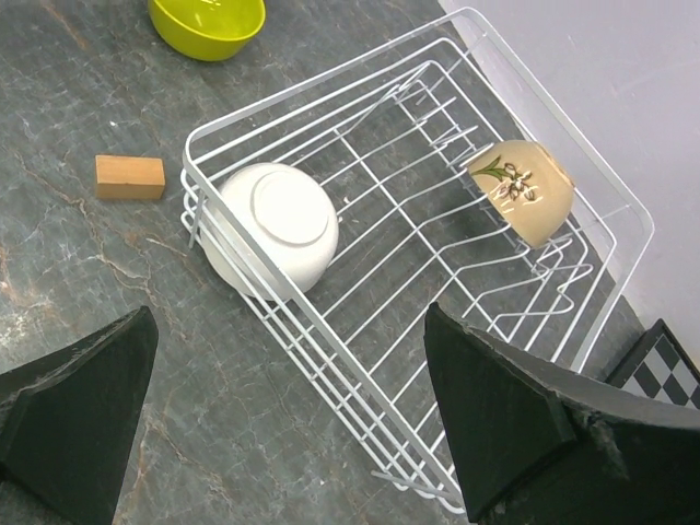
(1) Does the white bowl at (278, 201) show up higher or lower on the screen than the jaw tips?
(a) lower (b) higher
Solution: b
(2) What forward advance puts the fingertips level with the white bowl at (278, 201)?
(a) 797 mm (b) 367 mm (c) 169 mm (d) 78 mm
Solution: c
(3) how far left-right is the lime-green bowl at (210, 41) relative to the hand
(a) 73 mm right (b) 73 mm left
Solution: b
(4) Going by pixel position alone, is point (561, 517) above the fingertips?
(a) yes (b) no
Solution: b
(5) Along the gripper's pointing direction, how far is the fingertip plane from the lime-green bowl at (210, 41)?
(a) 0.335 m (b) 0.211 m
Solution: a
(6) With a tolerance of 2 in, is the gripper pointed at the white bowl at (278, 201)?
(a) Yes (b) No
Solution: b
